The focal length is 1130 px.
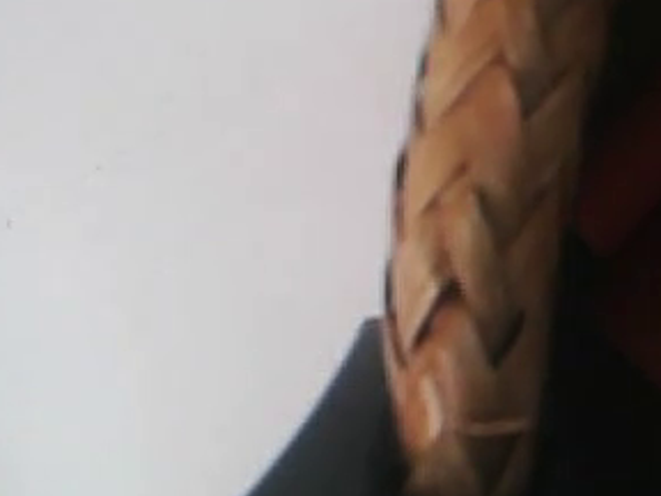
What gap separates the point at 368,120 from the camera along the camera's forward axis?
1.140 feet

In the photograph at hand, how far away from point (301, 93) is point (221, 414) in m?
0.099

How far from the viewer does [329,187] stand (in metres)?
0.349

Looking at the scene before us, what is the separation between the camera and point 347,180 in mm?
349

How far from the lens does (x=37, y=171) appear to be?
361 millimetres

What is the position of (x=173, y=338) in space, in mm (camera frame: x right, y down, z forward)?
(-47, 27, 357)

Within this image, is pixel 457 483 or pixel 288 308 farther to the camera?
pixel 288 308

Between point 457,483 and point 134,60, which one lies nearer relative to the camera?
point 457,483

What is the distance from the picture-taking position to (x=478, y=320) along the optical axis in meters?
0.082

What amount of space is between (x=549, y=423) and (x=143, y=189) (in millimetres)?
276

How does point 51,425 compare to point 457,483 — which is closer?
point 457,483

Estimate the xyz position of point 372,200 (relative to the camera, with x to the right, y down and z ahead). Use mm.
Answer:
(13, -14, 348)

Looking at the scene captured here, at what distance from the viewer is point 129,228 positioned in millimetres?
358

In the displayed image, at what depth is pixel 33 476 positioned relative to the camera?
36.3 centimetres

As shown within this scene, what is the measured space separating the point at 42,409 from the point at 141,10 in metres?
0.124

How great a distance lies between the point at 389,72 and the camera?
0.346m

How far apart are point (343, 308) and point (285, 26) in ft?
0.291

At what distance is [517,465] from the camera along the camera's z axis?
87mm

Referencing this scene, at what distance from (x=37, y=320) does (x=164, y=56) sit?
0.290 feet

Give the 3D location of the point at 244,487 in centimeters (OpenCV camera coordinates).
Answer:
(-2.5, 7.0, 35.5)
